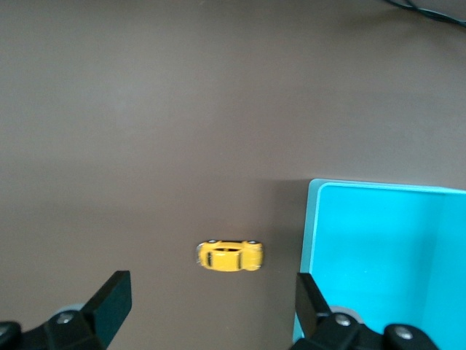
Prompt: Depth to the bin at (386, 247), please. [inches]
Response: 18.7in or so.

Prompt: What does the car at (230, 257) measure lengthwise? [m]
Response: I'd guess 0.111m.

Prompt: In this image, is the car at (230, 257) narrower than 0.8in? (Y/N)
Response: N

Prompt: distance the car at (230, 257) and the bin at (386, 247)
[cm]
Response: approx 26.7cm

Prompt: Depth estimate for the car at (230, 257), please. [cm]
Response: About 46.3cm.

